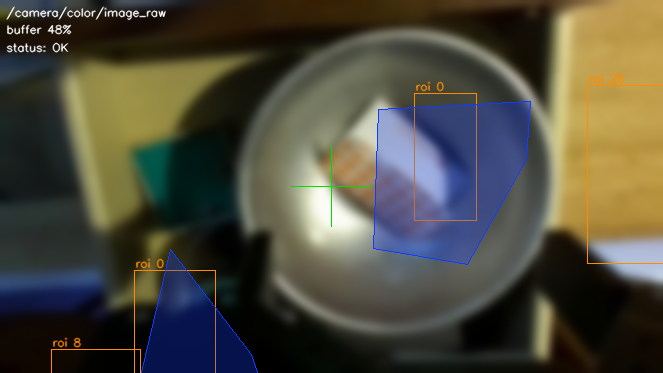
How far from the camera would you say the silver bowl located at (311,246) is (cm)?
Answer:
Its depth is about 36.0cm.
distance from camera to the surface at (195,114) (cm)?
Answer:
I'd say 36.1cm.
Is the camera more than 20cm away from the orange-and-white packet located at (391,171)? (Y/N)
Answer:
Y
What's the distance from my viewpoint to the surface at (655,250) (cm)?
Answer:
138.6cm, roughly.
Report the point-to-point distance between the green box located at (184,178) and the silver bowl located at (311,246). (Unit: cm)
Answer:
I'd say 10.9cm.
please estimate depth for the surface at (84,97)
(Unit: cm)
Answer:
I'd say 29.3cm.
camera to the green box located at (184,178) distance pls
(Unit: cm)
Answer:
36.6cm.
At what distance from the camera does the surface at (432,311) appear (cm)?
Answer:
33.6cm or so.
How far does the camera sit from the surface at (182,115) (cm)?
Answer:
Roughly 36.1cm.
